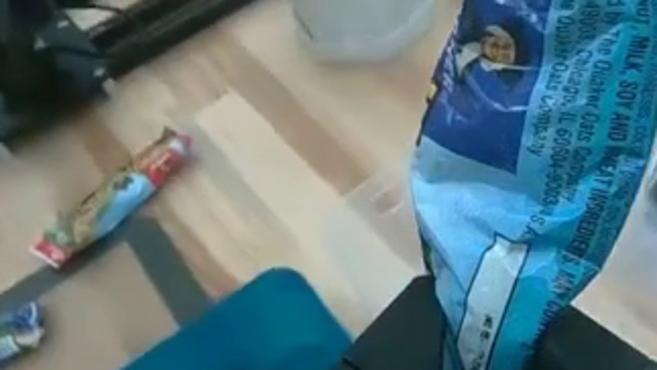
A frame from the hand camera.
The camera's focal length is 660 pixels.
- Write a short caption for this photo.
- Gripper holding a blue snack wrapper
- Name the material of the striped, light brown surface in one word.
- Wood
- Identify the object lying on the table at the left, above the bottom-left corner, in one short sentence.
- It is a wrapped snack bar with red ends.
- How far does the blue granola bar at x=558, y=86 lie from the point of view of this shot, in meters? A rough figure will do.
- roughly 0.08 meters
